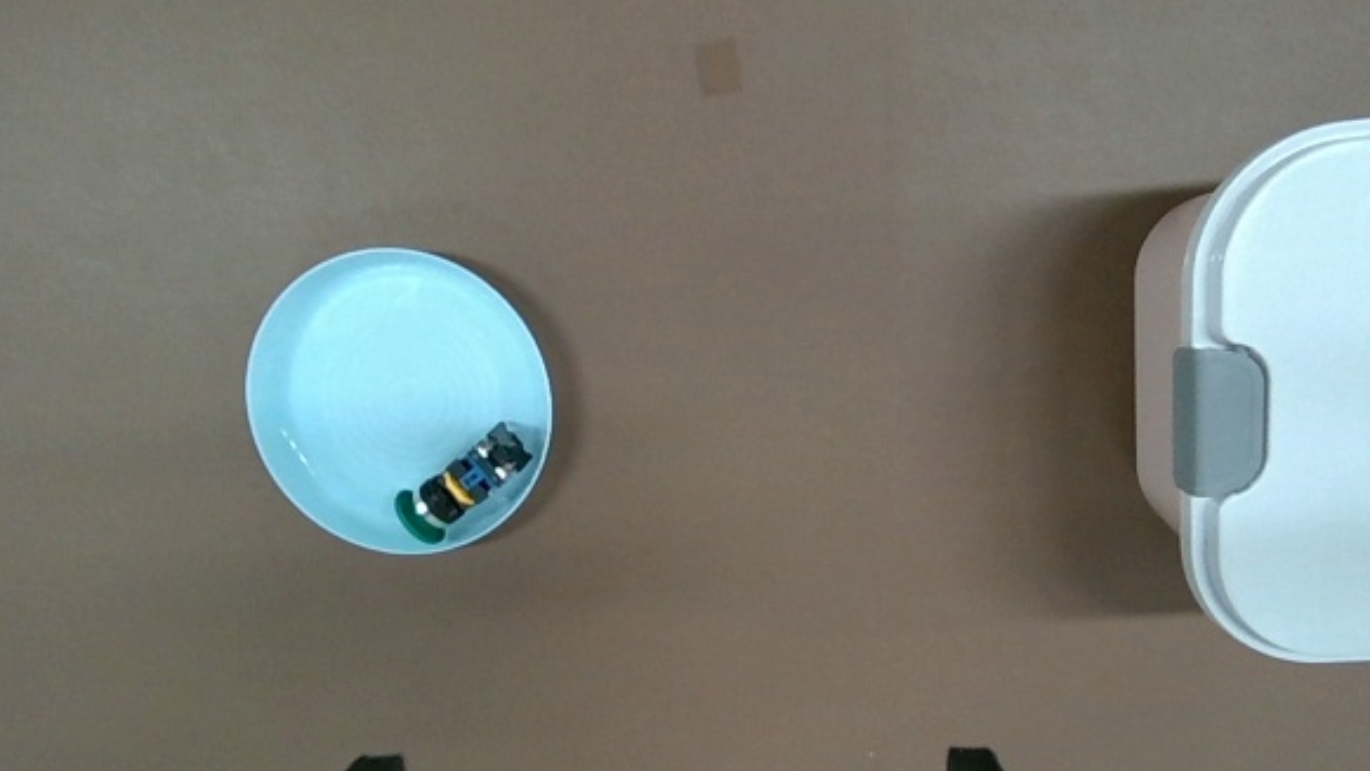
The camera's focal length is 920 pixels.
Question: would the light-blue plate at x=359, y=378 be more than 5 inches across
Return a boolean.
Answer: True

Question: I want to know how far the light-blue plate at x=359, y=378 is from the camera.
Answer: 55.5 centimeters

